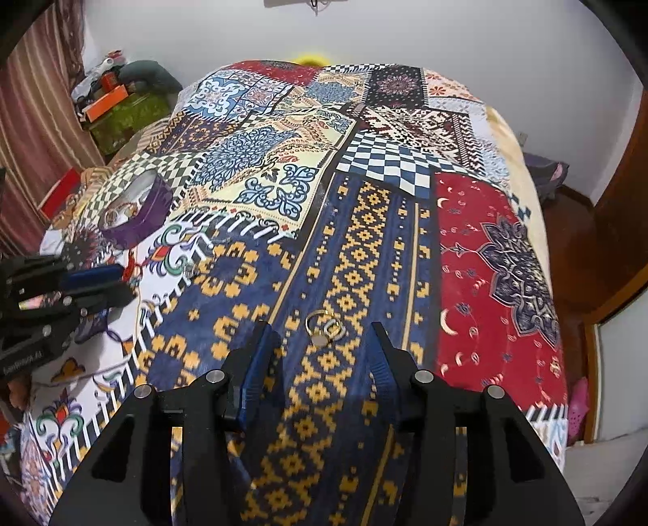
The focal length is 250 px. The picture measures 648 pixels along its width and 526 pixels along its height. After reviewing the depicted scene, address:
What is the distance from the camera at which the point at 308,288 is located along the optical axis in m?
0.142

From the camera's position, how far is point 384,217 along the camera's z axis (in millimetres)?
180

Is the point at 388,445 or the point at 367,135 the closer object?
the point at 388,445

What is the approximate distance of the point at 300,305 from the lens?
0.443 ft

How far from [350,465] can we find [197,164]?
0.320 meters

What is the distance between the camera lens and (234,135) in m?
0.290

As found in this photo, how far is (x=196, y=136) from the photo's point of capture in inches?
15.52

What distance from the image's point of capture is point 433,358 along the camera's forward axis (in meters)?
0.110

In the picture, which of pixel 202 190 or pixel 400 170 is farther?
pixel 202 190

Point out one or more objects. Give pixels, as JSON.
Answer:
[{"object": "curtain", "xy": [45, 101]}]

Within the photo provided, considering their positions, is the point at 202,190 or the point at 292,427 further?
the point at 202,190

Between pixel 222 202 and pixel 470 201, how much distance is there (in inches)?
8.09

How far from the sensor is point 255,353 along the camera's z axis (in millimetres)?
90

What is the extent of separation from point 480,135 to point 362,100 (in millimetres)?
272

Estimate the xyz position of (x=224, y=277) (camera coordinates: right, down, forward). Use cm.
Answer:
(-5.4, 0.6, 14.2)

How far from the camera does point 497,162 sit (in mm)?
296

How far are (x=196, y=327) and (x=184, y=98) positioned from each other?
0.620m

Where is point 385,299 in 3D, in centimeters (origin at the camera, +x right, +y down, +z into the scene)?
(4.0, 1.8, 13.7)
